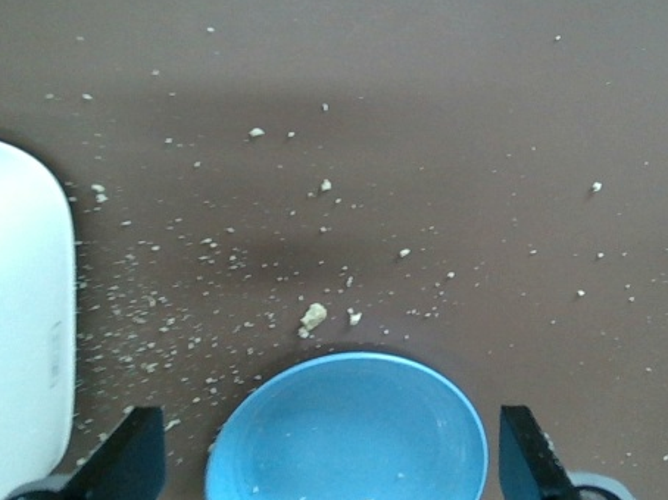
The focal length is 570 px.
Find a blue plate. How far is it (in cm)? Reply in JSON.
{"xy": [356, 450], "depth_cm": 41.2}
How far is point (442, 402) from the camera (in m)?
0.398
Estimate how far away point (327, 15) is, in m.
0.335
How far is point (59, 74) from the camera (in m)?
0.321
